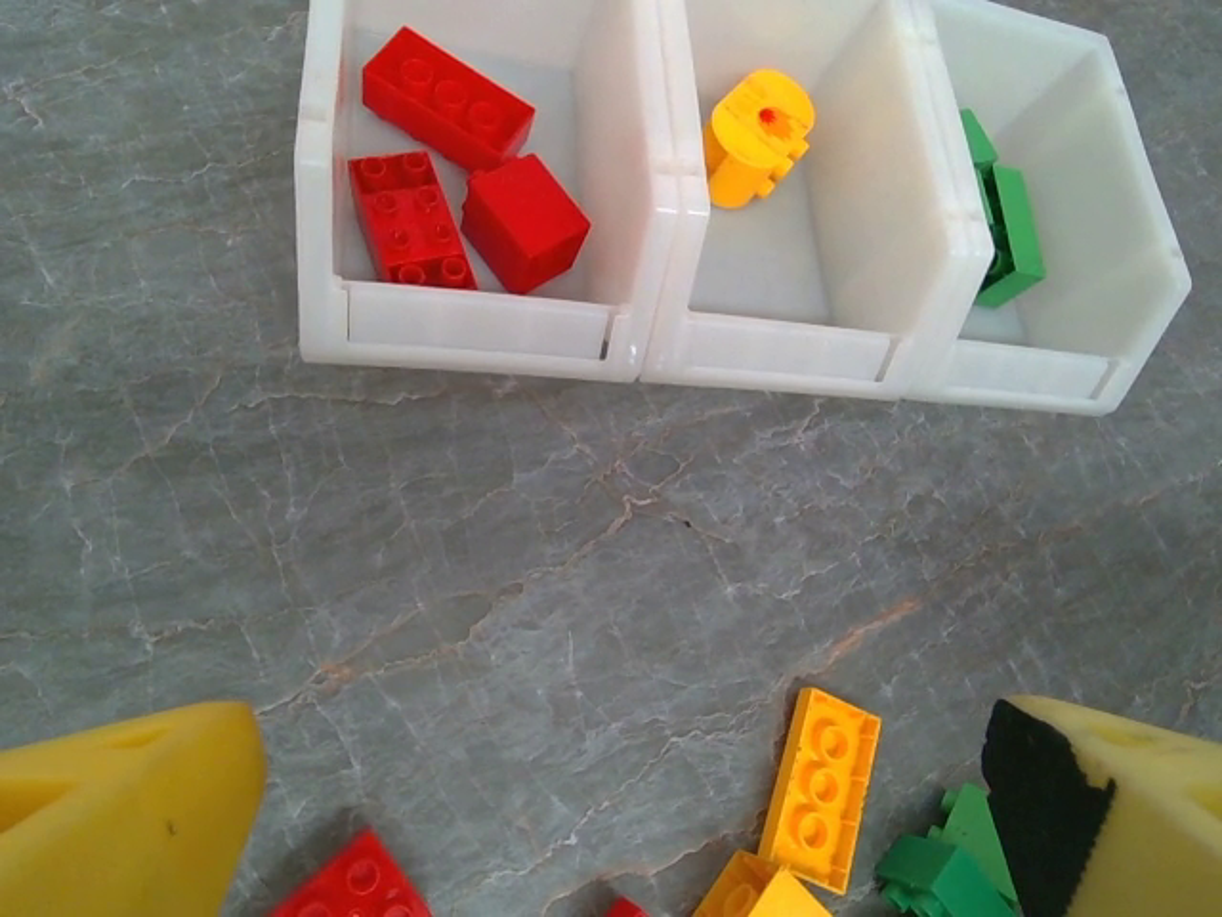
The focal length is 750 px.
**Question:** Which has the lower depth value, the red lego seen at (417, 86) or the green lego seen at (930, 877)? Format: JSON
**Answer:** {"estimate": "green lego"}

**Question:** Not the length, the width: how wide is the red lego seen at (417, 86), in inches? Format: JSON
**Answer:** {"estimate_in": 1.4}

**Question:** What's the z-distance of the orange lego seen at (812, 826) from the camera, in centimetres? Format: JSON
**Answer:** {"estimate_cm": 26.8}

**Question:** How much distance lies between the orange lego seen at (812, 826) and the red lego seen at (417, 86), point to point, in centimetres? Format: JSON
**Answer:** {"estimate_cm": 32.1}

